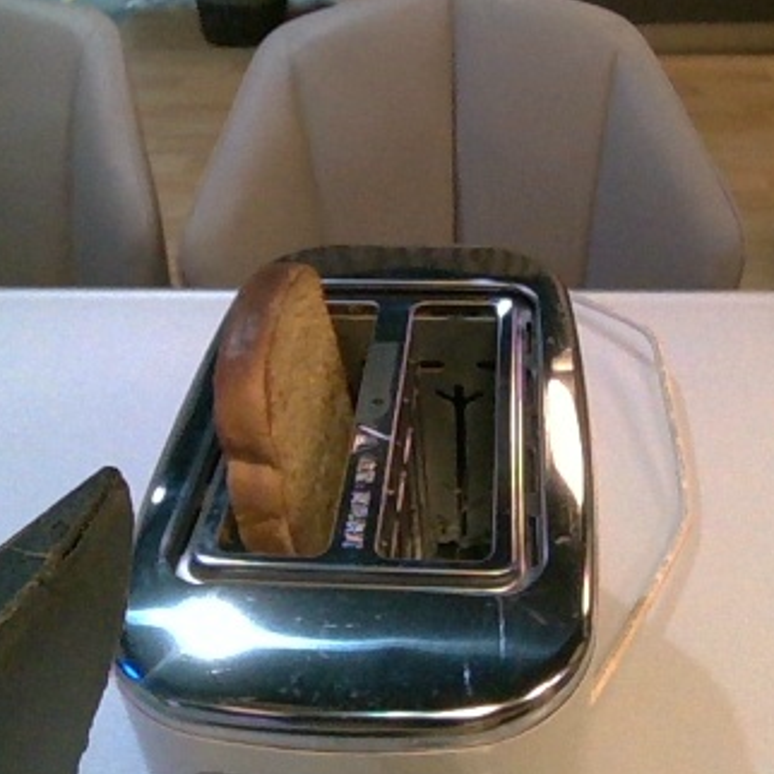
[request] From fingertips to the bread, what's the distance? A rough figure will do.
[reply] Approx. 9 inches
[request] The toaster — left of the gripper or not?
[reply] Yes
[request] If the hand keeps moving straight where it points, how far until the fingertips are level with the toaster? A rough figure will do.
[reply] Approx. 4 inches
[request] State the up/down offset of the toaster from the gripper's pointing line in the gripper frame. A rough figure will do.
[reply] 6 inches down
